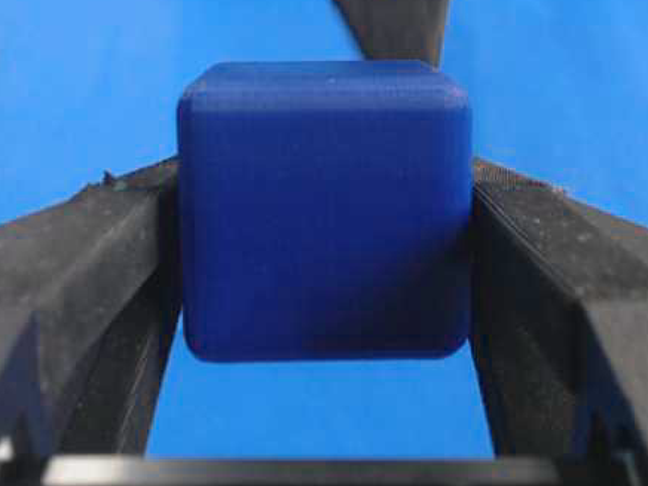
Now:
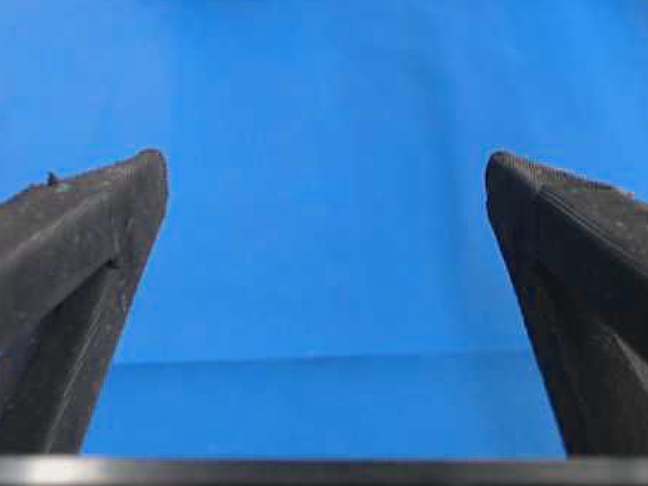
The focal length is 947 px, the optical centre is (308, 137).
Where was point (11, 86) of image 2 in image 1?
[7, 33]
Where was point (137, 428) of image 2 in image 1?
hidden
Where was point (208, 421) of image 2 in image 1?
[213, 392]
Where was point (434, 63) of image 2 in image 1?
[454, 13]
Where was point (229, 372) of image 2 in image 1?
hidden
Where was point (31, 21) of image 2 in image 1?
out of view
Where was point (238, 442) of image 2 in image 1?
[244, 415]
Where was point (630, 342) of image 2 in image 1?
on the gripper
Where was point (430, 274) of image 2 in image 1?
hidden
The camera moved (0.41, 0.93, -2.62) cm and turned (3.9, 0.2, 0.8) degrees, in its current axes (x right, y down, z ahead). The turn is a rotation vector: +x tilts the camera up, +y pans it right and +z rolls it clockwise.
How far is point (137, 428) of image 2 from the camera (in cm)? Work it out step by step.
In image 1: hidden, so can't triangulate
Depth ≈ 39.8 cm
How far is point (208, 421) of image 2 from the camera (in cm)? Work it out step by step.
In image 1: (213, 392)
Lens distortion: small
Corrected for the turn = (213, 392) rotated by (-3.9, -0.2, -0.8) degrees = (212, 464)
Parallax in y = 464 - 421 = 43 px
Pixels from centre = 464 - 137 = 327 px
Depth = (focal length · move down - pixels from centre · move ahead) / parallax = (947 · 0.93 - 327 · (-2.62)) / 43 = (880.71 - (-856.74)) / 43 = 1737.45 / 43 = 40.4 cm
